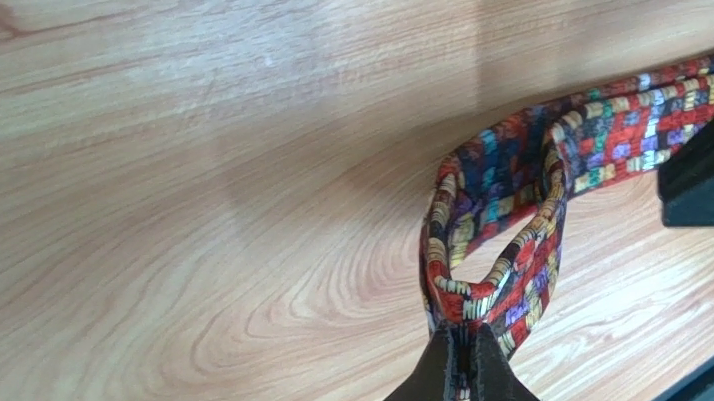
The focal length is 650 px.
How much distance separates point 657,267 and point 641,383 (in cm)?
8.0

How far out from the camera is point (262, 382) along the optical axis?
0.659 feet

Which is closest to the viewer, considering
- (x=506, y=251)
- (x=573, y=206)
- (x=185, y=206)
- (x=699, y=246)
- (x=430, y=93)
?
(x=506, y=251)

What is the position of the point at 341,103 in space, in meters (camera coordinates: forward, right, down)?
(0.178, -0.003, -0.025)

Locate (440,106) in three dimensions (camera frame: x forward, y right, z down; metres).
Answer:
(0.195, 0.025, -0.028)

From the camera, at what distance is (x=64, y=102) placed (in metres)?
0.15

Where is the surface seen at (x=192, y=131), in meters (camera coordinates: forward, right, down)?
(0.162, -0.037, -0.016)

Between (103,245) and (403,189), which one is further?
(403,189)

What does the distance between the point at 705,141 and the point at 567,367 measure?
0.15m

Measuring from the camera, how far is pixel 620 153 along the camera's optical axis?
0.23 meters

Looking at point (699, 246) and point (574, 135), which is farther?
point (699, 246)

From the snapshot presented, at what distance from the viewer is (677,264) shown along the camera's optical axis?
0.30 meters

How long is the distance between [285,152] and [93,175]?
0.04 metres

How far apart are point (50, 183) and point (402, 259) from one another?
10.1cm

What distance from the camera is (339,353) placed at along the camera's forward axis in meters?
0.21

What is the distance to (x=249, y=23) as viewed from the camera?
0.16 meters

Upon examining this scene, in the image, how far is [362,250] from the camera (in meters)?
0.20

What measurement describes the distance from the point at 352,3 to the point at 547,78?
77 mm

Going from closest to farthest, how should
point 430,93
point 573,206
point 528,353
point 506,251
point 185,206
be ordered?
1. point 506,251
2. point 185,206
3. point 430,93
4. point 573,206
5. point 528,353

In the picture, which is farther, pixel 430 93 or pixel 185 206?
pixel 430 93

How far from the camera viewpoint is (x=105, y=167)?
0.16 meters

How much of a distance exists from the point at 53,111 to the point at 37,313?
48 mm

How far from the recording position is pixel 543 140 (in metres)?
0.19
